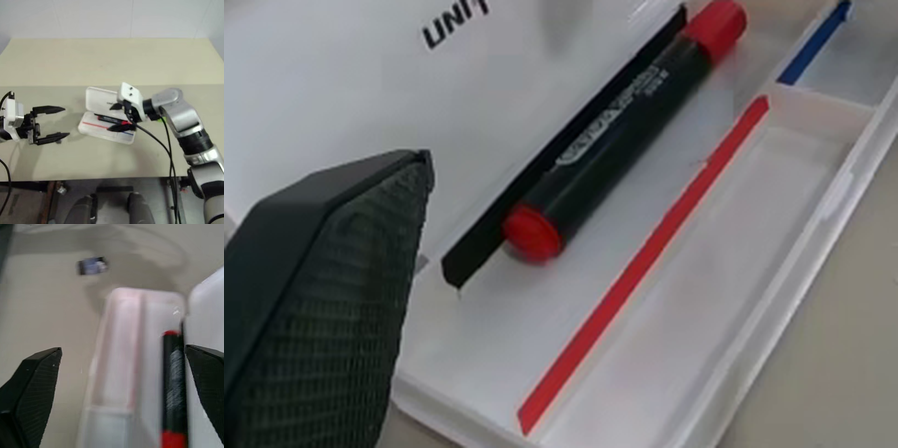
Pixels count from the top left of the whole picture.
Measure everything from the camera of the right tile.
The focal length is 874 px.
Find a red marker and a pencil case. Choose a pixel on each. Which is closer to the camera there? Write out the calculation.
Red marker: at (617, 134), depth ~ 25.9 cm
Pencil case: at (617, 346), depth ~ 21.8 cm
Depths: 21.8 < 25.9
Answer: pencil case
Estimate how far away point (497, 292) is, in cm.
23.6
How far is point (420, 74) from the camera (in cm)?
23.0
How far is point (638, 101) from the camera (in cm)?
26.8
